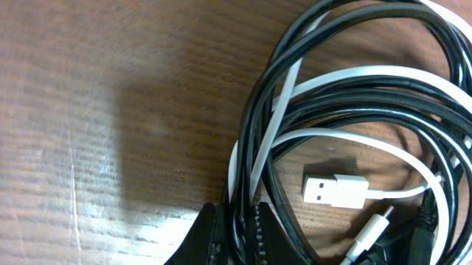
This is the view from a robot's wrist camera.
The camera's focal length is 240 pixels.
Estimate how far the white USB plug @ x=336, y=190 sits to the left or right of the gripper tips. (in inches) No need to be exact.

It comes to 2 inches right.

